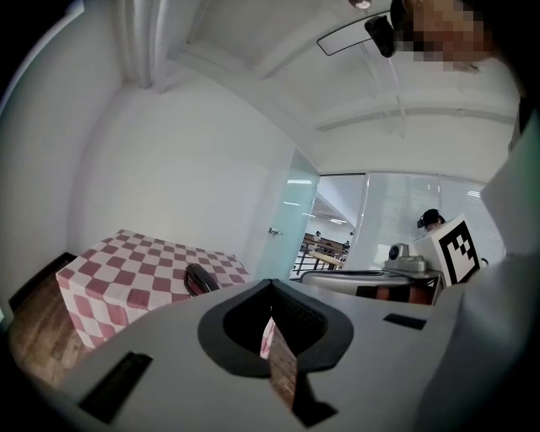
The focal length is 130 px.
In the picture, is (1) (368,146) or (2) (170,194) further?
(1) (368,146)

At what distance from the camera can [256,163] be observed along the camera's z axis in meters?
1.621

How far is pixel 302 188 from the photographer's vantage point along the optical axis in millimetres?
2150

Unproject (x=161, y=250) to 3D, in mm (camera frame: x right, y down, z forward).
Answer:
(-598, 184, 566)

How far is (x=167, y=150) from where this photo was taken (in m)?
0.977

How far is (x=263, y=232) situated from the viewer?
72.82 inches

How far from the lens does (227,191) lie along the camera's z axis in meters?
1.449

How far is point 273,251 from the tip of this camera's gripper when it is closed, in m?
1.881

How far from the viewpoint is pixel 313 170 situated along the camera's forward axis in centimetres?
226.5

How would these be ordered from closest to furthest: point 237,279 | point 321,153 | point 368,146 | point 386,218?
point 237,279 < point 386,218 < point 368,146 < point 321,153

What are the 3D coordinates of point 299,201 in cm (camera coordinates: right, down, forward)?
(50.9, -26.6, 214.6)

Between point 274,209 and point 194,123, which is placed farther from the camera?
point 274,209

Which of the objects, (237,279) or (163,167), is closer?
(237,279)

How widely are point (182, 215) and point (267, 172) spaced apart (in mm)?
1197

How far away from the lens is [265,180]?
1739 mm

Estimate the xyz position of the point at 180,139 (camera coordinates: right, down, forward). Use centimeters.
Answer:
(-92.0, -78.9, 102.6)

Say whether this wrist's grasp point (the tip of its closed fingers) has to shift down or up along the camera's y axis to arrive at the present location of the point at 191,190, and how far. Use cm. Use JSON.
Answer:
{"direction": "up", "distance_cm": 33.2}

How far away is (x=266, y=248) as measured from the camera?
1818 mm

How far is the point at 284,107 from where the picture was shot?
1919 millimetres

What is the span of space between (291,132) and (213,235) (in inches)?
86.98

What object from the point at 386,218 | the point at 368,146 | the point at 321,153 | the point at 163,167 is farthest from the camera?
the point at 321,153

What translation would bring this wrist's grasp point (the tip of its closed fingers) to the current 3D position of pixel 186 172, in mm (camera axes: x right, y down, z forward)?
(-874, -509, 1027)

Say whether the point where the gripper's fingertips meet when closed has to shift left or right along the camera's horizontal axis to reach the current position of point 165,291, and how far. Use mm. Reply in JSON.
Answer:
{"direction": "left", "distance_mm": 358}

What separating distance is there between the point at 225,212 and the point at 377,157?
2.463 m

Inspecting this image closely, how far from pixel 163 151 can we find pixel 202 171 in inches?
18.14

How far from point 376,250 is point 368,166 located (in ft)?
4.348

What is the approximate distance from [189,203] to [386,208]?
2511 millimetres
